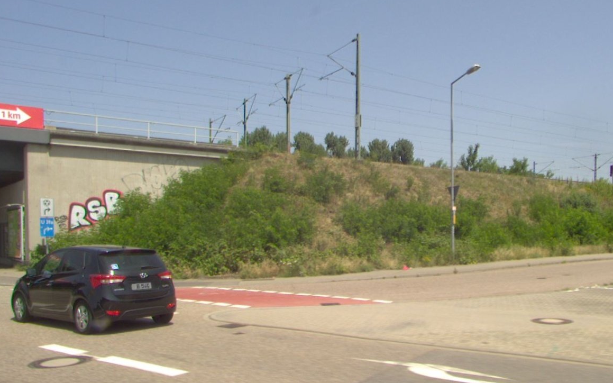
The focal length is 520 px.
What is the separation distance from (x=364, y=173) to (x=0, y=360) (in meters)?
27.4

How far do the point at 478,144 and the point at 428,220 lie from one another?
103ft

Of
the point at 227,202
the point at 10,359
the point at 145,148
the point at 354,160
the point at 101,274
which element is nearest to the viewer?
the point at 10,359

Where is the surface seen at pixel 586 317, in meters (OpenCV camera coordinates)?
(5.91, 2.52, 10.24)

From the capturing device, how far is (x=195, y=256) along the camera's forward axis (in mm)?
22583

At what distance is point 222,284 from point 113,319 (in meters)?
10.1

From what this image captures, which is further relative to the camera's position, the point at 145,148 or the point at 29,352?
the point at 145,148

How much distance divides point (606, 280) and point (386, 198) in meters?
15.4

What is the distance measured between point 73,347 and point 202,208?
16.3m

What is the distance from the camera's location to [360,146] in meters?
36.0

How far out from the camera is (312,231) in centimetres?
2384

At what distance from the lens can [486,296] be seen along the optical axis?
14422 millimetres

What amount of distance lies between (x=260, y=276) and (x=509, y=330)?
43.8 ft

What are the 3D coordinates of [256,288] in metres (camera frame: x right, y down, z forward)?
(-1.66, 3.15, 17.54)

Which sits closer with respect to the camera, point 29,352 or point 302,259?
point 29,352

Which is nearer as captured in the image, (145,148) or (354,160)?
(145,148)

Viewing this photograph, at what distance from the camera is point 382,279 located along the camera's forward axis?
19.6 metres

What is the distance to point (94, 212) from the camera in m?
28.9

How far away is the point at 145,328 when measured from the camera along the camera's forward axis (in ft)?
33.7

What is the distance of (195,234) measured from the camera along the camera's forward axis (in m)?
22.8

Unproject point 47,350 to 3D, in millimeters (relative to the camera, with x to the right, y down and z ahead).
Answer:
(-3979, 2377, 8290)

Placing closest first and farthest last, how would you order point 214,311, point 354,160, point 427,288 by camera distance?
point 214,311, point 427,288, point 354,160

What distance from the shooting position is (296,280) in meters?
19.9
